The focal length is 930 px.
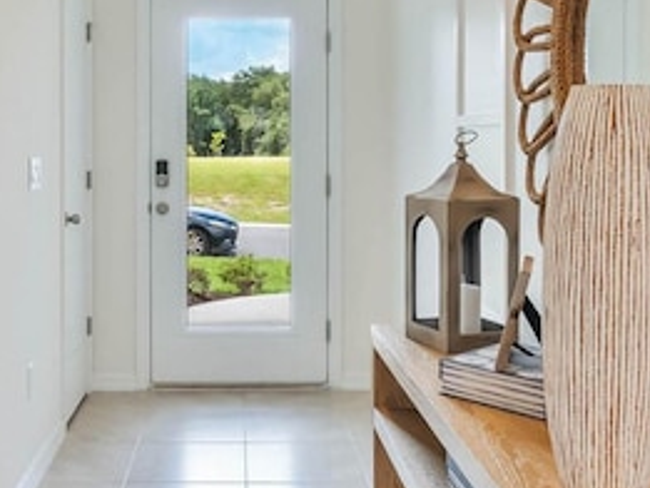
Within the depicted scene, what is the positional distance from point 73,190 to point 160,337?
3.12 feet

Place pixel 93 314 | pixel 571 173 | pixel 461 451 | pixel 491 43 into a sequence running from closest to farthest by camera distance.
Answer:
pixel 571 173, pixel 461 451, pixel 491 43, pixel 93 314

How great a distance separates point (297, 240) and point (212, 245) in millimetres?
423

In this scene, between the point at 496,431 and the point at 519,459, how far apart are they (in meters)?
0.13

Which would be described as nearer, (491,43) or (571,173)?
(571,173)

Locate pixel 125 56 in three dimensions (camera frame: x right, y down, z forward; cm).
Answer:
(-98, -92, 443)

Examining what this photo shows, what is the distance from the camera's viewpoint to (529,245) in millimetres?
2411

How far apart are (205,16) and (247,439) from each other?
6.67ft

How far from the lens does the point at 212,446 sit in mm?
3718

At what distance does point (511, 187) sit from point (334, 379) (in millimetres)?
2381

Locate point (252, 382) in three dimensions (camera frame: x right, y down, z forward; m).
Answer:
(-0.37, 0.69, 4.66)

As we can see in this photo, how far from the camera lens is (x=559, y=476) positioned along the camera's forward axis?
126 centimetres

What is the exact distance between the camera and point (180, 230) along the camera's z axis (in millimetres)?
4517

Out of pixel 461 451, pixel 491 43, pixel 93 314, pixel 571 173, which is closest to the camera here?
pixel 571 173

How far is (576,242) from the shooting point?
115 centimetres

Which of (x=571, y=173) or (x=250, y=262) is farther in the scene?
(x=250, y=262)

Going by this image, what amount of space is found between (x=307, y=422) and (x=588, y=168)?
3096mm

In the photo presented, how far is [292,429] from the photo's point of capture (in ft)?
13.1

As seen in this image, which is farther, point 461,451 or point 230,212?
point 230,212

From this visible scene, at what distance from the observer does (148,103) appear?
4449mm

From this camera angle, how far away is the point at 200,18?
14.6 ft

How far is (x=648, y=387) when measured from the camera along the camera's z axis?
114cm

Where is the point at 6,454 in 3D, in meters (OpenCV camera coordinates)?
(-0.99, 0.65, 2.85)
